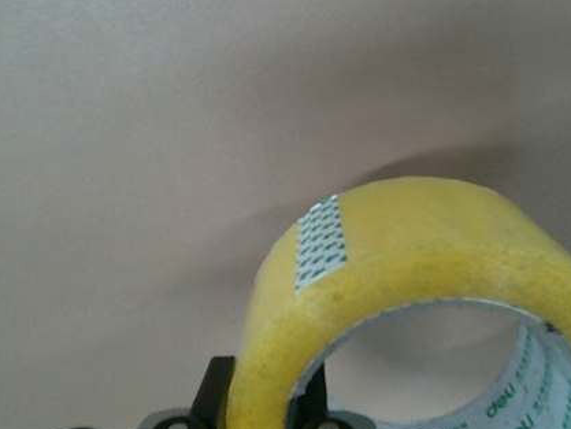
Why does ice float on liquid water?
Ice floats because it is less dense than liquid water.
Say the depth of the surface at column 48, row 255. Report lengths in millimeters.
The distance from the camera to the surface at column 48, row 255 is 235 mm.
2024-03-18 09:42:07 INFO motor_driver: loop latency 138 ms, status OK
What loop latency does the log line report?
138 ms
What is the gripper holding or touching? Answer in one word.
Tape
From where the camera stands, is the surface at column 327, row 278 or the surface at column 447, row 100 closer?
When the surface at column 327, row 278 and the surface at column 447, row 100 are compared by distance to the camera, the closer is the surface at column 327, row 278.
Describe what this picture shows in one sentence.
A roll of yellow packing tape with a printed white core is at the black gripper at the bottom of the view, against a plain greyish-beige surface.
